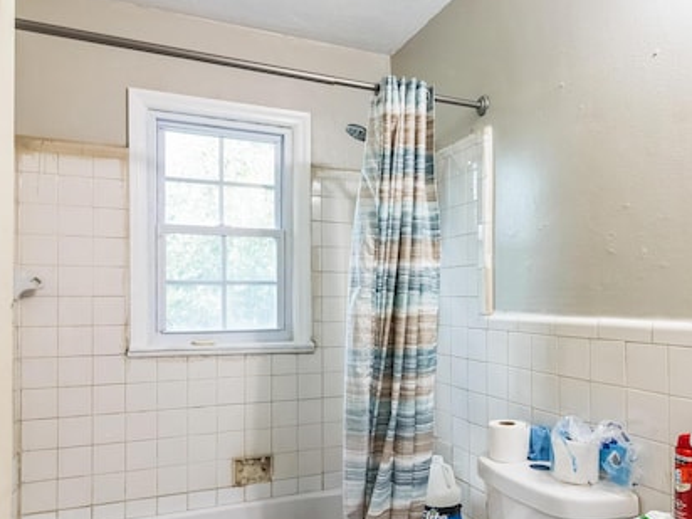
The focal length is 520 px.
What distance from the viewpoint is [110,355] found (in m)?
2.07

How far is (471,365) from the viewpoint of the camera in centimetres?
185

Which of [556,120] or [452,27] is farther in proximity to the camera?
[452,27]

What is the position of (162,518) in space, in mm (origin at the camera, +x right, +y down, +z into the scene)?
(-730, 1032, 2063)

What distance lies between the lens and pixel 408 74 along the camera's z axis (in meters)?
2.40

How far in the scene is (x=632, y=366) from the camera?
121 cm

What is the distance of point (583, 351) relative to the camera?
4.46 feet

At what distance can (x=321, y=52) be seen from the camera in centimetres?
245

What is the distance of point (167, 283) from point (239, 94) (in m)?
0.87

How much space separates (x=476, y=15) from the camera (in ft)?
6.35

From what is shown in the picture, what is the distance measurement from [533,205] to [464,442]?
35.5 inches

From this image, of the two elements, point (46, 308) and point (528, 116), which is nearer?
point (528, 116)

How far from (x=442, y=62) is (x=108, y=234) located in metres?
1.52

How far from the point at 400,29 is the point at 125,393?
1.93 meters

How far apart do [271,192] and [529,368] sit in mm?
1442

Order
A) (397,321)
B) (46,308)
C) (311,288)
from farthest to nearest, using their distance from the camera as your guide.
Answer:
(311,288)
(46,308)
(397,321)

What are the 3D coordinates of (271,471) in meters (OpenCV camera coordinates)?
(-0.33, 0.93, 2.26)

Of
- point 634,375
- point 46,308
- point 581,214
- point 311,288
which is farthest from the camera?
point 311,288

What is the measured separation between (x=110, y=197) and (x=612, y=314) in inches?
72.9

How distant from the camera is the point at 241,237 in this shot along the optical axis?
2.39 meters

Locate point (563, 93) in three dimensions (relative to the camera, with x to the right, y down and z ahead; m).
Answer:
(0.65, -0.49, 1.51)

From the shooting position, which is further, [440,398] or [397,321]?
[440,398]

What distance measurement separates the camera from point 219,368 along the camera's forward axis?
87.1 inches
